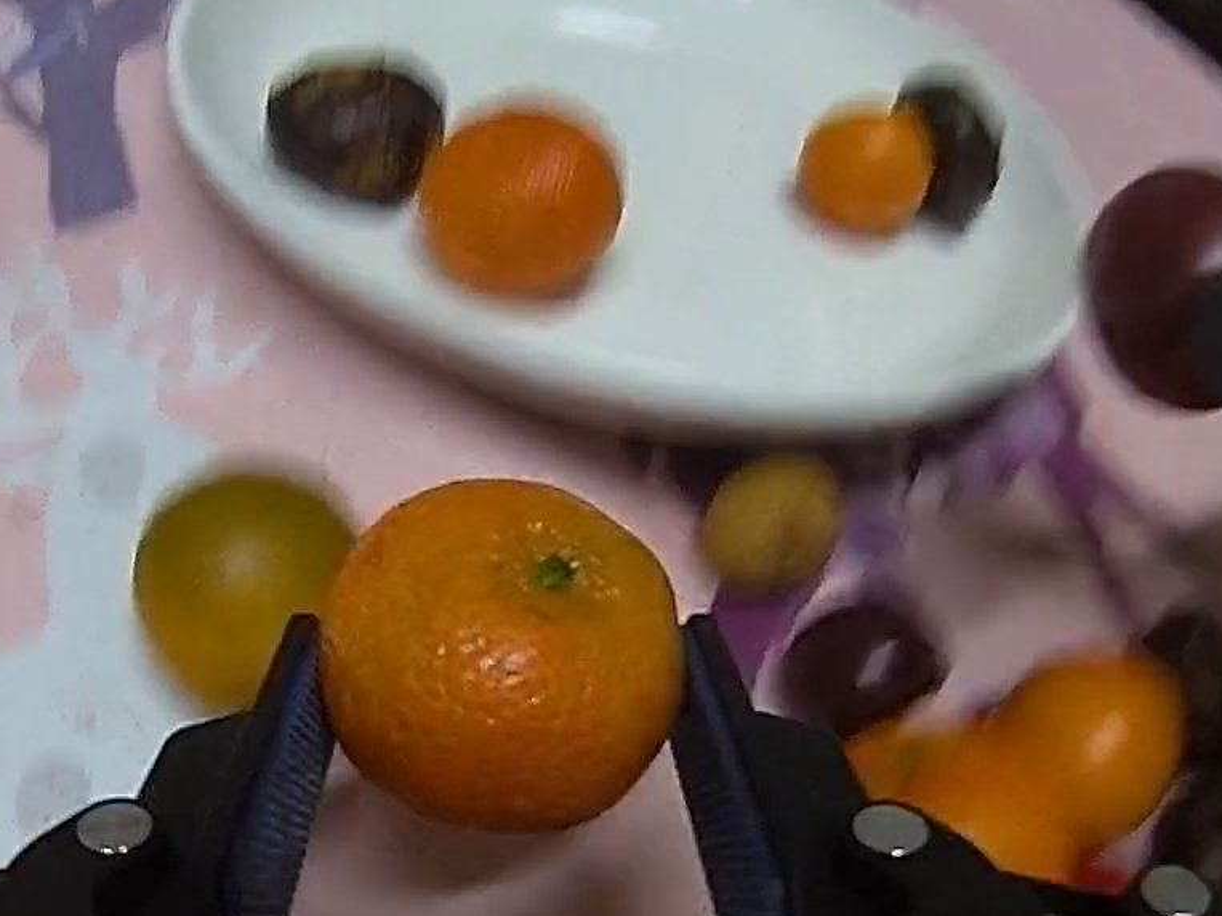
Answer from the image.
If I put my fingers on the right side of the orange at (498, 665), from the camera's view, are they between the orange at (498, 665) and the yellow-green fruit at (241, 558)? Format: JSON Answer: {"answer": "no"}
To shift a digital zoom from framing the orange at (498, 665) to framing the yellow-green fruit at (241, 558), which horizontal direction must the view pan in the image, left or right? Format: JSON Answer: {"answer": "left"}
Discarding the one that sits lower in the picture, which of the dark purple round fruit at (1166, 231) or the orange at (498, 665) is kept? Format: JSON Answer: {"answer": "the dark purple round fruit"}
